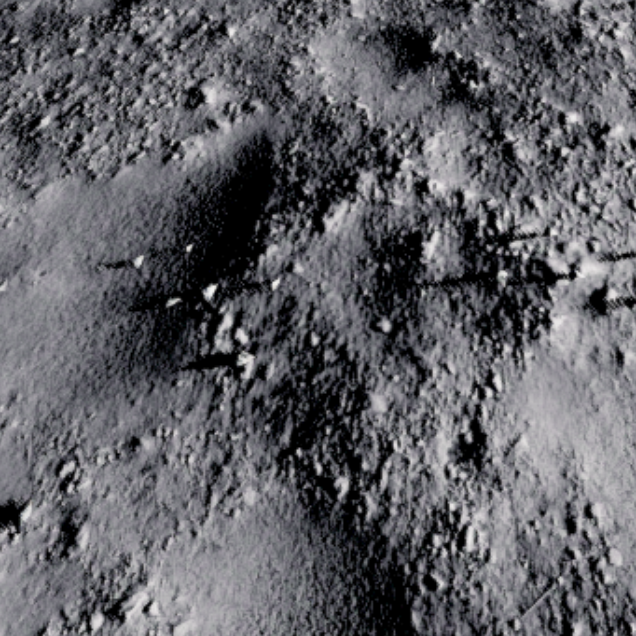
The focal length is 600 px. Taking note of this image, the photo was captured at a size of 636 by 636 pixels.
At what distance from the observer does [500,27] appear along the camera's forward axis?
9.39 feet

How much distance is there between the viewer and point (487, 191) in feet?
7.63

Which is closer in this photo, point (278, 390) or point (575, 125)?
point (278, 390)

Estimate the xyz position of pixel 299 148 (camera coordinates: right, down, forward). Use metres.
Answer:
(-0.07, -0.78, 2.66)

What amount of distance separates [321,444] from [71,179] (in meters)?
1.78

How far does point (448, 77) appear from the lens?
2725 millimetres

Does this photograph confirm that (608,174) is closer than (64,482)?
No

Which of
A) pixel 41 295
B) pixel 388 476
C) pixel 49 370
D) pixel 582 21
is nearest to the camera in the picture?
pixel 388 476

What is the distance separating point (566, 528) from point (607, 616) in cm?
22

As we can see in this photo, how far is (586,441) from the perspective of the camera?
1777mm

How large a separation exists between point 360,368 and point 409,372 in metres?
0.17

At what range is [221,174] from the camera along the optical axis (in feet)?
8.76

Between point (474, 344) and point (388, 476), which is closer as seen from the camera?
point (388, 476)

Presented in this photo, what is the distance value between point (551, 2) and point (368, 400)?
7.86 ft

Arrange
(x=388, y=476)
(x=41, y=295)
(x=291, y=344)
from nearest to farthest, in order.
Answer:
(x=388, y=476) < (x=291, y=344) < (x=41, y=295)

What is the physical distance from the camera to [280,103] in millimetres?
2861

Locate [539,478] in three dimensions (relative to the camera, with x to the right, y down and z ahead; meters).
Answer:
(0.66, 0.47, 1.76)

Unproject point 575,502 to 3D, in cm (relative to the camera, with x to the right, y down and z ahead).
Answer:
(75, 52, 170)

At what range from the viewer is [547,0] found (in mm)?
2905

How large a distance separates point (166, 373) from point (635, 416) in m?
1.55

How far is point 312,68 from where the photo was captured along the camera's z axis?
9.74 feet

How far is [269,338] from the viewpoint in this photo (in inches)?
85.9

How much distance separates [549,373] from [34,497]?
167 centimetres
